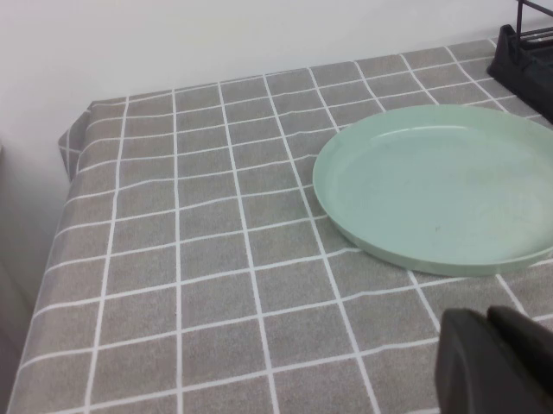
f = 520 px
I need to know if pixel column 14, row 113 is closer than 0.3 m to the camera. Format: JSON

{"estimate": false}

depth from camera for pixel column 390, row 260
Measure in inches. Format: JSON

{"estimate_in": 12.8}

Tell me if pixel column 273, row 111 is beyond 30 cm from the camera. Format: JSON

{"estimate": true}

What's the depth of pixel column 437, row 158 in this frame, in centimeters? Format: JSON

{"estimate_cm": 41.5}

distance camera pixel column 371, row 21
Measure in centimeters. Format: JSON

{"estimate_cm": 54.0}

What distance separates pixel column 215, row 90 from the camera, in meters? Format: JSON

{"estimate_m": 0.539}

